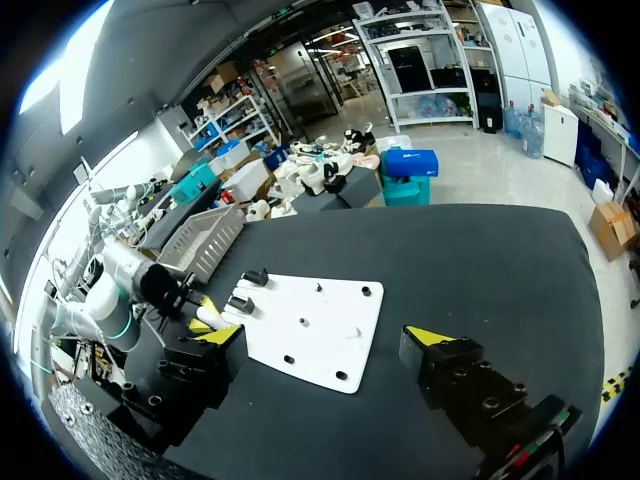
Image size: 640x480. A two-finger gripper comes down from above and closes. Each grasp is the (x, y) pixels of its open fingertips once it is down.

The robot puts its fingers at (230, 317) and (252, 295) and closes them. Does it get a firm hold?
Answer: Yes

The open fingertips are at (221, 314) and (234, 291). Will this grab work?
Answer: No

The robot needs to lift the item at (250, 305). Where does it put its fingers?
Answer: [[237, 320], [251, 294]]

